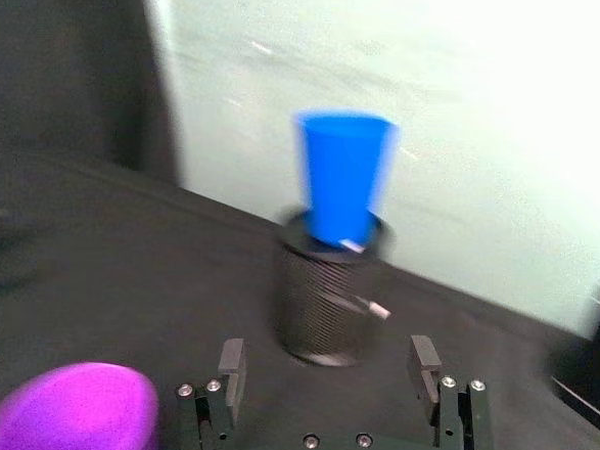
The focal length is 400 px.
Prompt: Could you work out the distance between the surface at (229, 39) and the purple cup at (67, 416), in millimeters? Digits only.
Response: 759

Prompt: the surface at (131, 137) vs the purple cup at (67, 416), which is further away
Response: surface at (131, 137)

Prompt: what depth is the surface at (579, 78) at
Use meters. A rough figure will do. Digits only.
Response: 0.49

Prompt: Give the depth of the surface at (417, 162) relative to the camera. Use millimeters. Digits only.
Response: 651

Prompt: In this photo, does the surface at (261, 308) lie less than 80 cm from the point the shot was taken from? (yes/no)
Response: Yes

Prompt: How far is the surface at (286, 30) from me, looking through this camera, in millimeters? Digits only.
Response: 710

